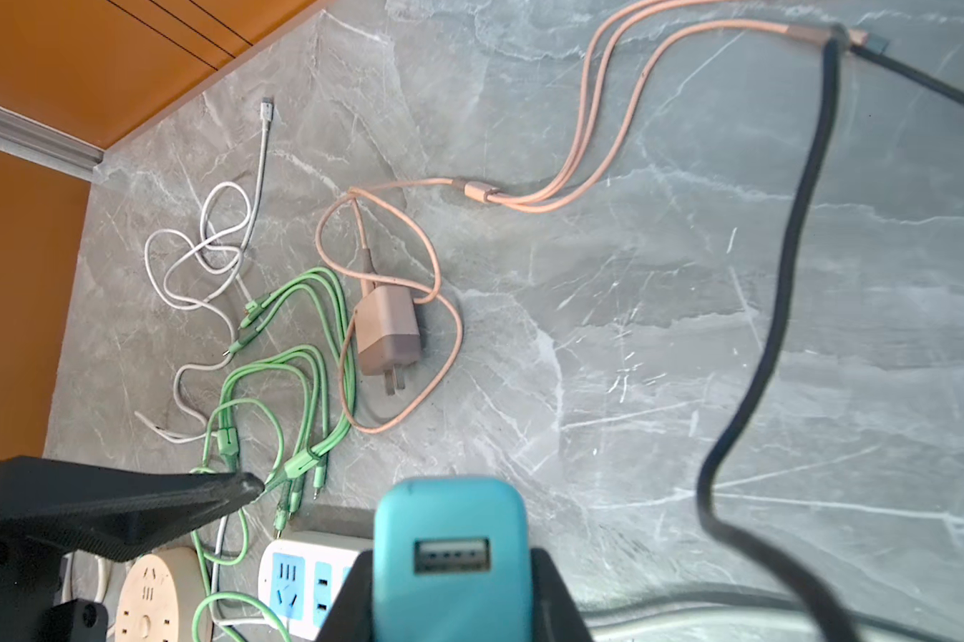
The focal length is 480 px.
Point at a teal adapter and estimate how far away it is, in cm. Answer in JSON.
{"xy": [450, 547], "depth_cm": 7.8}
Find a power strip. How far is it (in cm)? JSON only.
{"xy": [307, 561], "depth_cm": 30.6}
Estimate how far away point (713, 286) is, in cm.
23.2
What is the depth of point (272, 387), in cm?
40.2
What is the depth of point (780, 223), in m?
0.222
